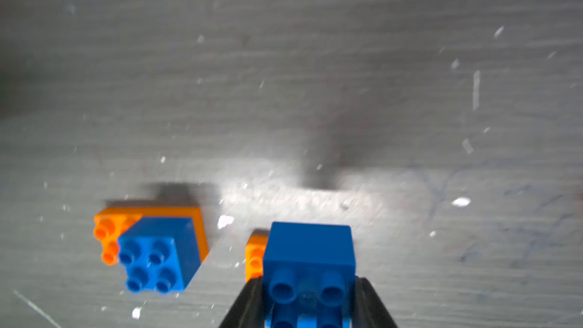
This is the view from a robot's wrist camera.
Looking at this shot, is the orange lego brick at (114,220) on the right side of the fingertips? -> No
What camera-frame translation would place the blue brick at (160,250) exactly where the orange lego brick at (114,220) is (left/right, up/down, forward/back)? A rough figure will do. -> 0.04 metres to the left, then 0.01 metres up, then 0.02 metres forward
